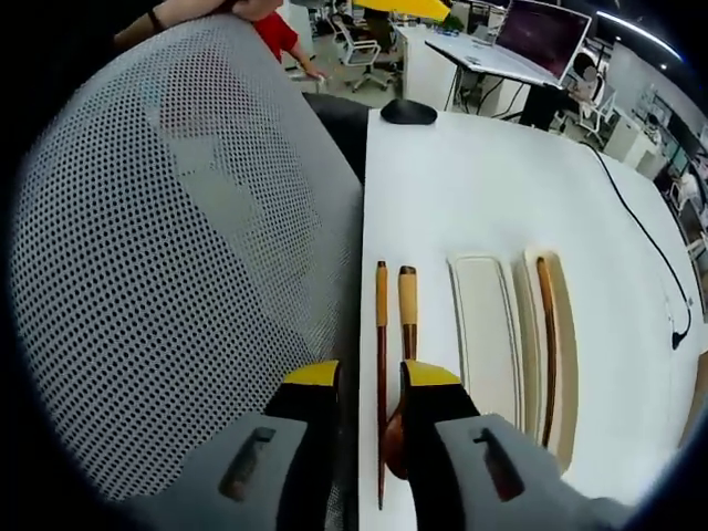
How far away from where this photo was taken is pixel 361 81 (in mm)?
2184

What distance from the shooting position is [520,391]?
0.151m

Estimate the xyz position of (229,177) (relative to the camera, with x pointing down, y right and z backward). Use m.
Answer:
(-0.045, -0.075, -0.108)

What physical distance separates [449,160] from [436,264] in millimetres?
175

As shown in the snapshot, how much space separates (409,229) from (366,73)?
287.5 cm

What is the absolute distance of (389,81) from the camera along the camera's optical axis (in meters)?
2.324

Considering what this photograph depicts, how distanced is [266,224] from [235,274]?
0.041 m

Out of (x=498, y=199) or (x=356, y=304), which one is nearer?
(x=356, y=304)

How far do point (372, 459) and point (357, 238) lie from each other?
0.222 meters

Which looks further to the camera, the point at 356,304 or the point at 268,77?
the point at 356,304

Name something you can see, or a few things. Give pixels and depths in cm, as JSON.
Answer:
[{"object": "cream cutlery case", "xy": [487, 332], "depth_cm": 18.3}]

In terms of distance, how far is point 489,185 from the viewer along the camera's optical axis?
0.274 metres

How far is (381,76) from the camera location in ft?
7.493

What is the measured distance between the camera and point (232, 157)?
10.9cm

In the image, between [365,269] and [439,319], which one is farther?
[365,269]

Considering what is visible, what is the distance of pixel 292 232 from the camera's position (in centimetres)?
15.8

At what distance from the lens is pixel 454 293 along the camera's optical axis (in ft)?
0.673

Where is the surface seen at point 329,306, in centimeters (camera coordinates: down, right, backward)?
(3.9, -3.0, -18.8)
